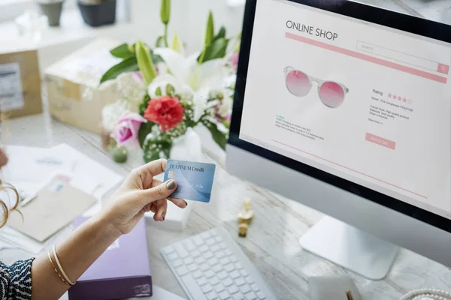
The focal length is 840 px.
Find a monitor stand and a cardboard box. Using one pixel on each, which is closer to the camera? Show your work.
Monitor stand: pixel (350, 248), depth ≈ 157.9 cm
Cardboard box: pixel (82, 85), depth ≈ 182.7 cm
Depths: 157.9 < 182.7
Closer to the camera: monitor stand
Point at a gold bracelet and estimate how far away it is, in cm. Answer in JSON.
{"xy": [61, 268], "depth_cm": 137.7}
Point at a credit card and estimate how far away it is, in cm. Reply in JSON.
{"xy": [191, 179], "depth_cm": 138.8}
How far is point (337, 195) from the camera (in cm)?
148.0
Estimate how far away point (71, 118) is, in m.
1.898
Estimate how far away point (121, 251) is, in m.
1.478
